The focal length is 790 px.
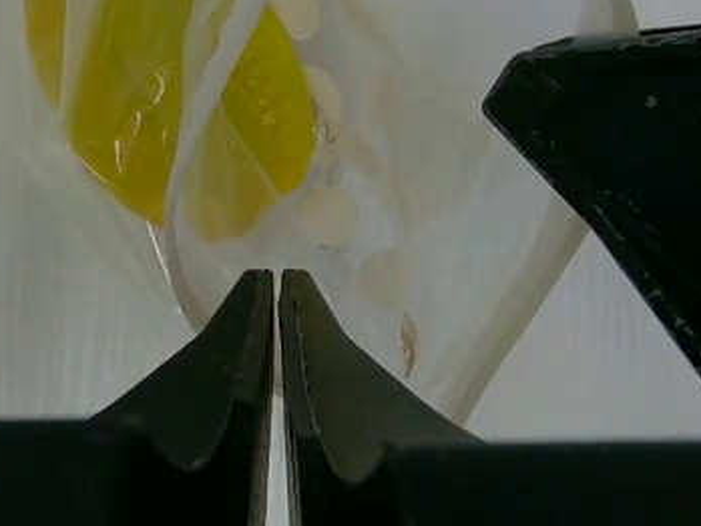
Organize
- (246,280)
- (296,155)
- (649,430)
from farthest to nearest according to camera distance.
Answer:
(649,430) → (296,155) → (246,280)

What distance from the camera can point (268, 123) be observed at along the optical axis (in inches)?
8.41

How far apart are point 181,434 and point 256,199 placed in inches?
5.80

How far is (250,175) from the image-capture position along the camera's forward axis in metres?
0.215

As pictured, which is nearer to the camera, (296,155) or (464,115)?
(296,155)

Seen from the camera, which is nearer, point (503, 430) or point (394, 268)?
point (394, 268)

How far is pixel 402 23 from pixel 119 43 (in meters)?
0.099

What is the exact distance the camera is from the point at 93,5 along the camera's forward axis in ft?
0.636

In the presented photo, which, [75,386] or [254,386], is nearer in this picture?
[254,386]

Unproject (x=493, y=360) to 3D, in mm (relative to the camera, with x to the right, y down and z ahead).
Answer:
(47, 32, 270)

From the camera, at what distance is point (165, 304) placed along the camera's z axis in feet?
0.754

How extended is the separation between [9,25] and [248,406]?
0.164 metres

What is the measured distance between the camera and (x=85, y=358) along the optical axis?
0.222m

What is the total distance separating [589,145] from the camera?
0.119m

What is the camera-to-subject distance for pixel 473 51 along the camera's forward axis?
263mm

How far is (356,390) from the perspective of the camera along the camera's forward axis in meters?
0.091

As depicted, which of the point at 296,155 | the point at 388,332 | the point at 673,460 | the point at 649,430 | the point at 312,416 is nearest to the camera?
the point at 673,460

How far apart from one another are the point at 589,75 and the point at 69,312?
160mm

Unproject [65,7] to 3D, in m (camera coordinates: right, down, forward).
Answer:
(-0.078, -0.070, 0.204)

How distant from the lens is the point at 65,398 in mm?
221

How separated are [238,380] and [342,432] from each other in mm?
21

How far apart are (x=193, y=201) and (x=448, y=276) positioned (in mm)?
95

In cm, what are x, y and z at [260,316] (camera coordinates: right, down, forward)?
(-1.4, 0.8, 12.4)
